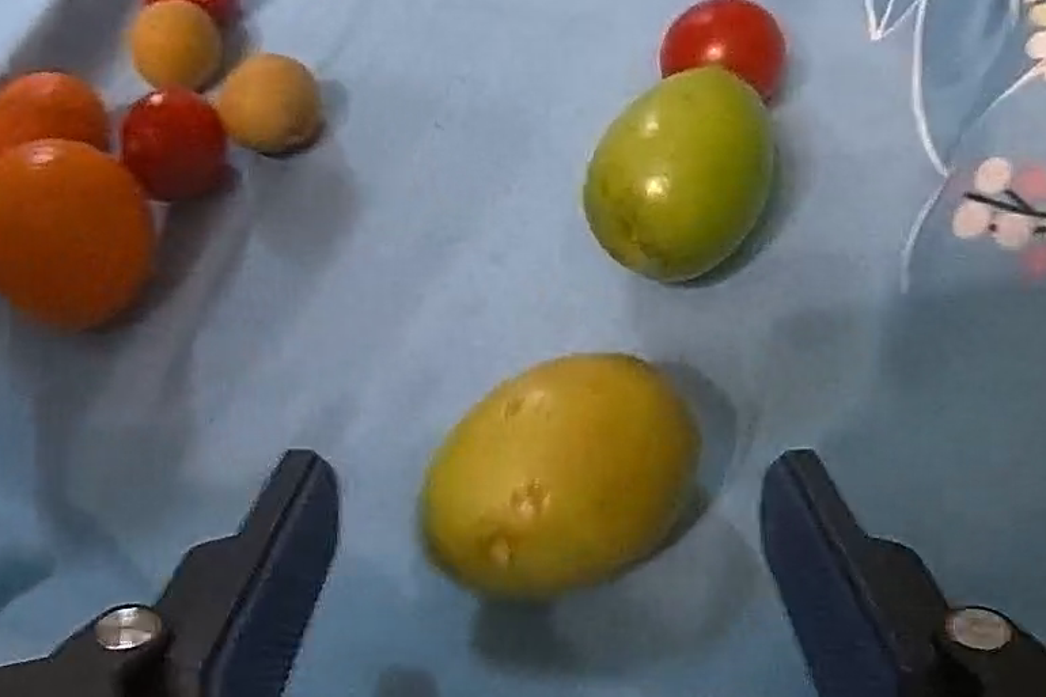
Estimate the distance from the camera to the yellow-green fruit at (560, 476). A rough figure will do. 115 mm
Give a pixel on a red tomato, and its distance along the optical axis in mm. (722, 41), 176 mm
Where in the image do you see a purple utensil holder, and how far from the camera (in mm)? I'd need a view that shows the purple utensil holder, and this one doesn't.
